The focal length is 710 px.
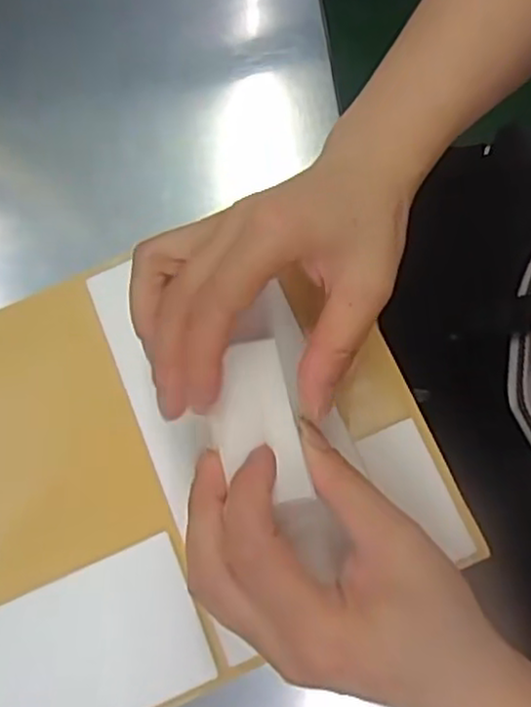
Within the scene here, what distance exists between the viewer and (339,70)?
4.164ft

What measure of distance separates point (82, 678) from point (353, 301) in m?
0.223

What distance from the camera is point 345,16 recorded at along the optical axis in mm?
1190

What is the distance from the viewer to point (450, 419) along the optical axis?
0.623m

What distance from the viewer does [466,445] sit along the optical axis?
0.618m

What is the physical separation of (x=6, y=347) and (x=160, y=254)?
134 mm

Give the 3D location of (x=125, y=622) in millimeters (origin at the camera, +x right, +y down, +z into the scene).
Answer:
(-69, 128, 369)

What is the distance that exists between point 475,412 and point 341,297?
1.161 ft

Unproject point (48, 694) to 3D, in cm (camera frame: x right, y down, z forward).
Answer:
(-10.3, 15.7, 36.1)

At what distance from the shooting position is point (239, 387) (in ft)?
1.040

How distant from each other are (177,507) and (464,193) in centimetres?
36.7

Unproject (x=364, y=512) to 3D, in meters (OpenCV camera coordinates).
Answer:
(0.040, 0.063, 0.305)

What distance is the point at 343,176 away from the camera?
0.319 meters

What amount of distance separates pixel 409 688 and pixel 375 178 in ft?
0.679

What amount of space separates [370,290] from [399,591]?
0.390 feet

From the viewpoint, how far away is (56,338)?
0.398 metres

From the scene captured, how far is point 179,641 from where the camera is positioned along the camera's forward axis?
14.42 inches

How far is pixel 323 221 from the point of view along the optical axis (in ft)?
0.971
